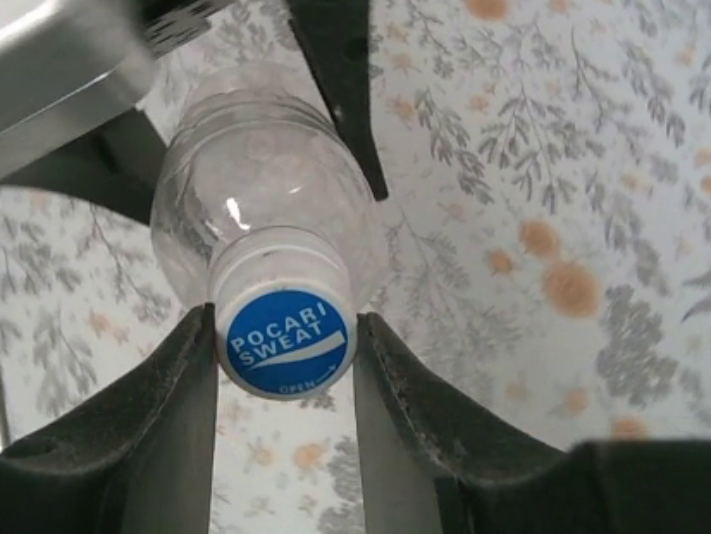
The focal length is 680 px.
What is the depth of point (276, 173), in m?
0.175
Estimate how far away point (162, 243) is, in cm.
19.0
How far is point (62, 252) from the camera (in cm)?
44.2
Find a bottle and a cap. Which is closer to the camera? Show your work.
Bottle: at (265, 229), depth ≈ 16.1 cm
Cap: at (281, 286), depth ≈ 13.8 cm
Depths: 13.8 < 16.1
Closer to the camera: cap
